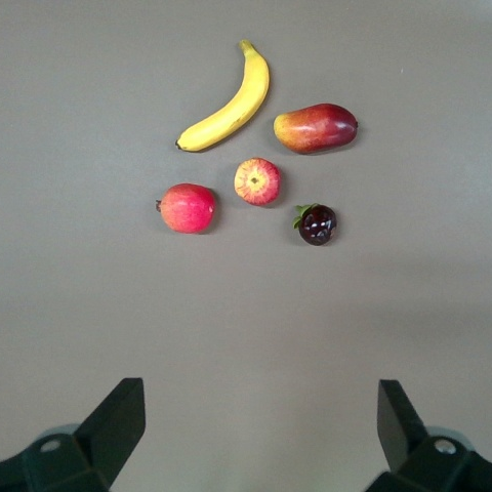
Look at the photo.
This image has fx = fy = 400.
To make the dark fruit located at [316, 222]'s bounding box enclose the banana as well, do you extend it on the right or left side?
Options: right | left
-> left
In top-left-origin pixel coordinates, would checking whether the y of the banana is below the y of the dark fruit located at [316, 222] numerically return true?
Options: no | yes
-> yes
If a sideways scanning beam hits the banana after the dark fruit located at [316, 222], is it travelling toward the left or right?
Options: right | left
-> left
